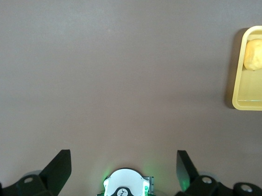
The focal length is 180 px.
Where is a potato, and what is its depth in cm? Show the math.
Pixel: (255, 54)
Opposite edges: (253, 70), (259, 39)
Span in the image = sqrt((259 - 253)^2 + (70 - 39)^2) = 32 px
Physical span: about 9.2 cm
Distance = focal length * physical span / span in the image = 180 * 9.2 / 32 = 51.7 cm
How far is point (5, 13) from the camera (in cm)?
57.9
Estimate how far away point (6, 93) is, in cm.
66.2
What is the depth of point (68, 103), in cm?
65.2
